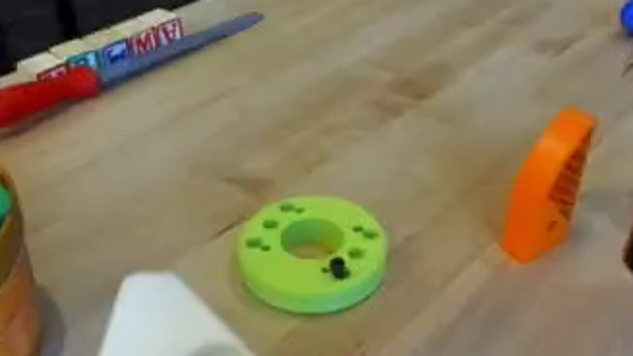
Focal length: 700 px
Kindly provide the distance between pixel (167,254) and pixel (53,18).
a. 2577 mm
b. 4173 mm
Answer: a. 2577 mm
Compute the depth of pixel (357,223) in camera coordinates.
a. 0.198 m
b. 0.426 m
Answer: b. 0.426 m
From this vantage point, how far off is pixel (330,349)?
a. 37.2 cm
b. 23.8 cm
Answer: a. 37.2 cm
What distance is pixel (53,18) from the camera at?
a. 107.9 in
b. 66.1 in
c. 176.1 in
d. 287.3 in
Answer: a. 107.9 in
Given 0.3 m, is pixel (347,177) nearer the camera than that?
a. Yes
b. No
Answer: b. No
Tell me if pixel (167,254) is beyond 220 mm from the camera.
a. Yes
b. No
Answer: a. Yes
